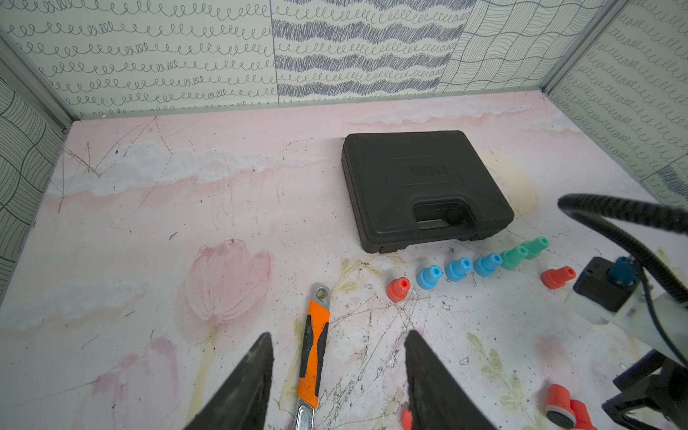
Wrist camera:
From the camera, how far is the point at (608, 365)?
32.6 cm.

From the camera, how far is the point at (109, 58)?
40.3 cm.

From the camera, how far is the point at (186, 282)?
31.4 cm.

